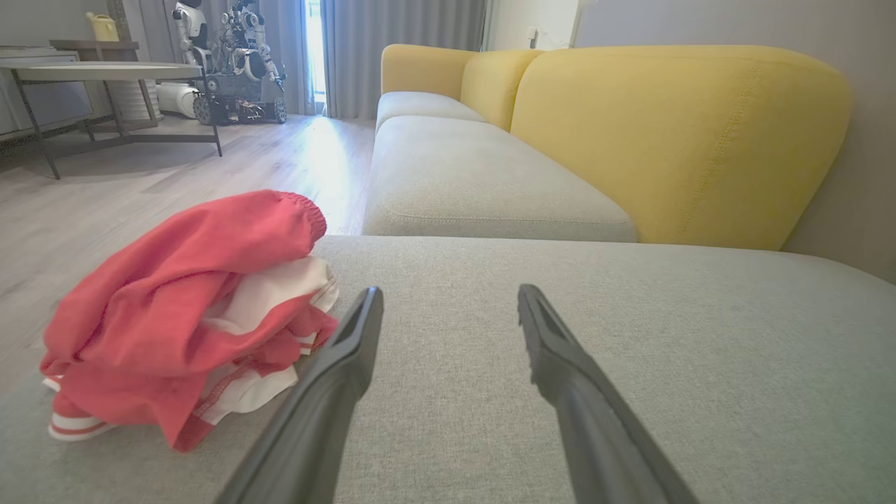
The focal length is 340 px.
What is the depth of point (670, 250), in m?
0.493
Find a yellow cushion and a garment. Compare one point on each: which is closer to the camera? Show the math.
Yellow cushion: at (698, 128), depth ≈ 62.8 cm
Garment: at (185, 326), depth ≈ 15.1 cm
Compare the depths: 15.1 < 62.8
Answer: garment
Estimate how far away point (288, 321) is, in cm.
19.3
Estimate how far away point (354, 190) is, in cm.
168.2
